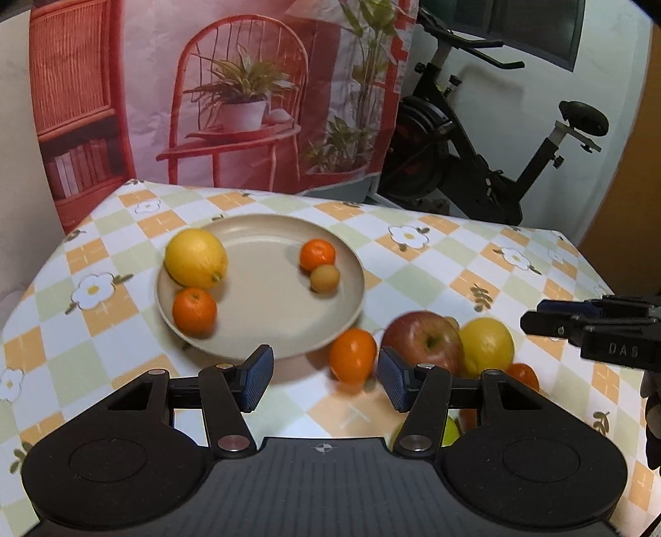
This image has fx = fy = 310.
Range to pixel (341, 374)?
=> 218 millimeters
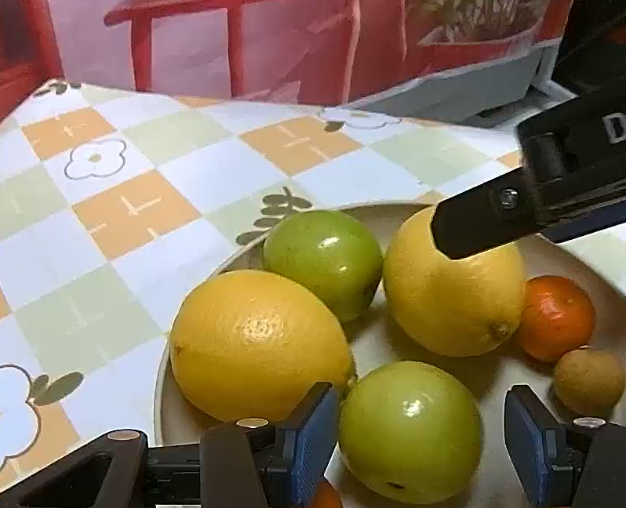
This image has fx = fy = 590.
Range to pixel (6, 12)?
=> 507 millimeters
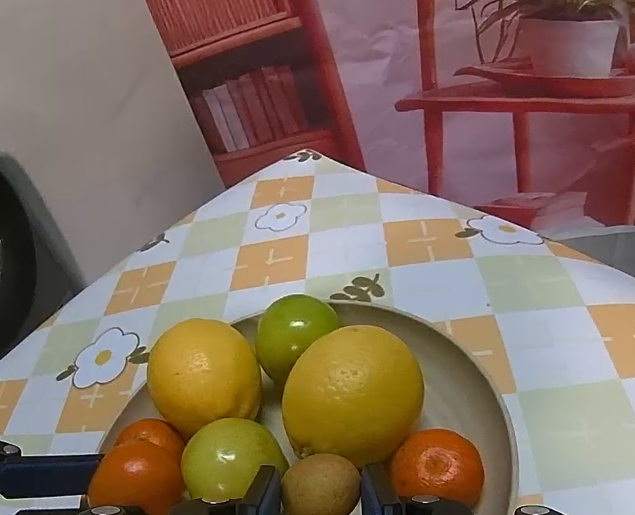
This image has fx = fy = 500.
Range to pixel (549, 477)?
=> 184 millimeters
